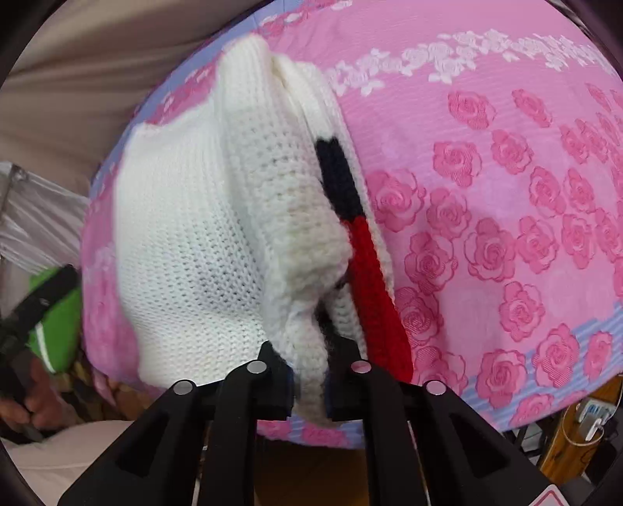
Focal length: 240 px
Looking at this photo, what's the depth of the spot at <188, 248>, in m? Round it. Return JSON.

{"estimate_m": 0.13}

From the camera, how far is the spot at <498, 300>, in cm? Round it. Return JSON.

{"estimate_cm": 10}

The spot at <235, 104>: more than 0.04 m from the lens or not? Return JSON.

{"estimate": true}

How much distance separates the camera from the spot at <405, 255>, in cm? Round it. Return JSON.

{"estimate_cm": 13}

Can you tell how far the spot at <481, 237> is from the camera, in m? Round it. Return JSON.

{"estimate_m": 0.11}

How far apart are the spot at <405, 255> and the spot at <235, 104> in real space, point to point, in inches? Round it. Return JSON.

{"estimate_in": 5}

